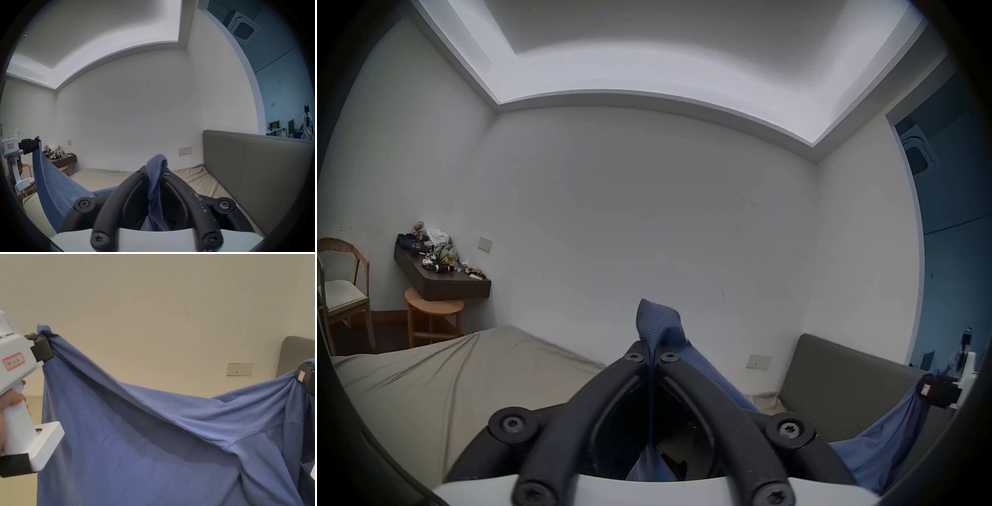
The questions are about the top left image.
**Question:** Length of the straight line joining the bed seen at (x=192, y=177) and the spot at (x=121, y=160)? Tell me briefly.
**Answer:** I'd say 99.0 centimetres.

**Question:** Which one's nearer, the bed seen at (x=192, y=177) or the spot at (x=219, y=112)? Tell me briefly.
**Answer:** The nearer one is the spot at (x=219, y=112).

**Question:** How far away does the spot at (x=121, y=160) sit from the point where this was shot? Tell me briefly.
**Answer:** Approximately 124.8 centimetres.

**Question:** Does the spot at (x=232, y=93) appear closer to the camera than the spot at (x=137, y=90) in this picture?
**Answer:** yes

